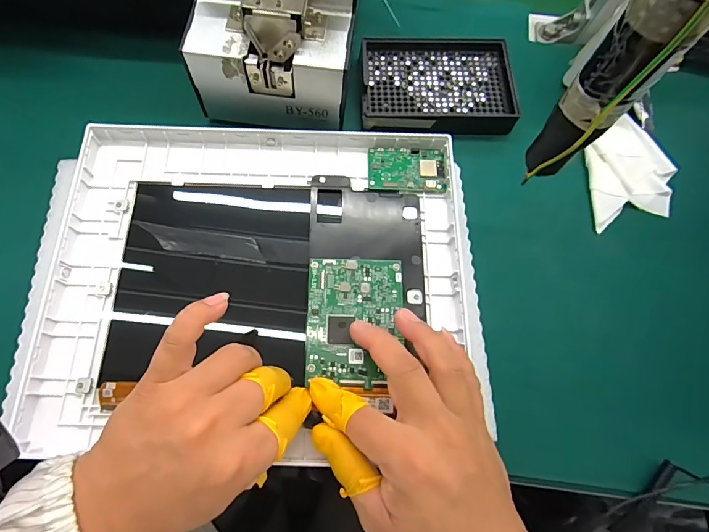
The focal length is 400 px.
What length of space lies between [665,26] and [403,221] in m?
0.184

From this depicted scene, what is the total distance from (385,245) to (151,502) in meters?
0.219

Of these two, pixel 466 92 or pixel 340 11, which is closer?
pixel 340 11

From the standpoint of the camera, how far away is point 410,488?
0.676ft

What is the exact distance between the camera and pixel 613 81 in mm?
207

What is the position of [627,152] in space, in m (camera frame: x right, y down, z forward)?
(0.243, -0.102, 0.379)

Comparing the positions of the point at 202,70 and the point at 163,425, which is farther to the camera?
the point at 202,70

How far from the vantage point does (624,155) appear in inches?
14.87

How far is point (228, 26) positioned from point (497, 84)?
0.803 ft

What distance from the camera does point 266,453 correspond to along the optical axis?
20.2 centimetres

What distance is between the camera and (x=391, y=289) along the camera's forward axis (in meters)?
0.299

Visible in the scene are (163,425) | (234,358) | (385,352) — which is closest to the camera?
(163,425)

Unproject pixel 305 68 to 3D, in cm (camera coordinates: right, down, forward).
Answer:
(-3.7, -14.6, 29.2)

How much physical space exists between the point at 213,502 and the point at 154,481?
0.030m

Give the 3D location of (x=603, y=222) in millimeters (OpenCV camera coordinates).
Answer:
(209, -37, 355)

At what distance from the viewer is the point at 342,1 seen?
0.310m

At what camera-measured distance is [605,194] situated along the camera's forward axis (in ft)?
1.190

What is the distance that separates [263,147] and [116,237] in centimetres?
14.1

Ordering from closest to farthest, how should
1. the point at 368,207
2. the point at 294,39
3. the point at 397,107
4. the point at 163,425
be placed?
the point at 163,425
the point at 294,39
the point at 368,207
the point at 397,107

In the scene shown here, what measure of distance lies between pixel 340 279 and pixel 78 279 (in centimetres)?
20.5

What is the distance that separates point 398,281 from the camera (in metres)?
0.302

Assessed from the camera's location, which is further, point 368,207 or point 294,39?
point 368,207

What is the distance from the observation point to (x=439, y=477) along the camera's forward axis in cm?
20.5
